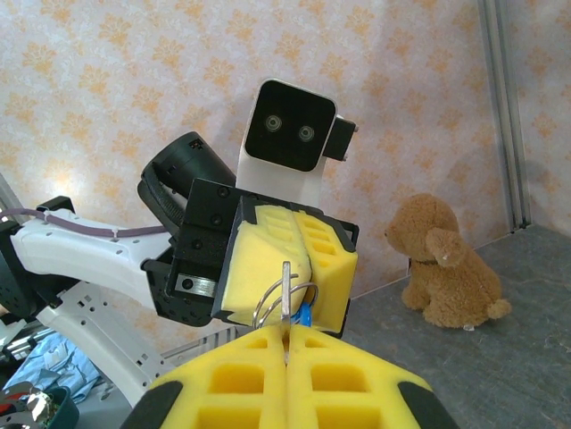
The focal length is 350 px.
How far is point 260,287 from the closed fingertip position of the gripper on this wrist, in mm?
31

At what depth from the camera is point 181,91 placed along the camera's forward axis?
2.153 ft

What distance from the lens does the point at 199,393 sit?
0.203ft

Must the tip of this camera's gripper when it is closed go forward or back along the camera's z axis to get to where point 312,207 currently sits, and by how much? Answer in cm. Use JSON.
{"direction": "forward", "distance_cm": 9.6}

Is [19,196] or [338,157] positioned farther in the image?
[19,196]

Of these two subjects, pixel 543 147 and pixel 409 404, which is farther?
pixel 543 147

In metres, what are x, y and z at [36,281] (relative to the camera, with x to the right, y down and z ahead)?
(-0.287, 0.080, 0.392)

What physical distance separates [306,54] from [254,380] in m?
0.685

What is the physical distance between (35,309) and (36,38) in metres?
0.482

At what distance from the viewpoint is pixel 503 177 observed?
803 mm

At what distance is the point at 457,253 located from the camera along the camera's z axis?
49.6cm

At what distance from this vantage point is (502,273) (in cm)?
67.5

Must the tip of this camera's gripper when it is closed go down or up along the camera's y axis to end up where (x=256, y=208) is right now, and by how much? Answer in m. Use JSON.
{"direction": "up", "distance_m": 0.037}

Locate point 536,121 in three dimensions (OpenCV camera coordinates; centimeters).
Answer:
(50.2, -18.1, 69.9)

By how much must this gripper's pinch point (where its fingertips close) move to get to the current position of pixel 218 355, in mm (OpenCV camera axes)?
(-16, -5, -19)

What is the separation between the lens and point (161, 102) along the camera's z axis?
2.154 ft

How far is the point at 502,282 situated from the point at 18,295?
75.5 cm

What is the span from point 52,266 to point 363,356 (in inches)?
15.55

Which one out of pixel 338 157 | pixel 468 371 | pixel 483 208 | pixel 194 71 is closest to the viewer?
pixel 338 157

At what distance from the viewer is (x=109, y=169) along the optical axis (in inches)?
26.74

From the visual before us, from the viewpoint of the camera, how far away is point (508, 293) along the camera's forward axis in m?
0.622

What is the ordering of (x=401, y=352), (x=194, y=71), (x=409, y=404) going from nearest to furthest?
(x=409, y=404) → (x=401, y=352) → (x=194, y=71)

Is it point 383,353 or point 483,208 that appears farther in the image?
point 483,208

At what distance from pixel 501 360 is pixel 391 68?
55.2 centimetres

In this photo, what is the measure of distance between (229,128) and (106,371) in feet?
1.506

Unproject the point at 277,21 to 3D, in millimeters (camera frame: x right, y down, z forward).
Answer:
(-21, -352, 644)

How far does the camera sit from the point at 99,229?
1.168ft
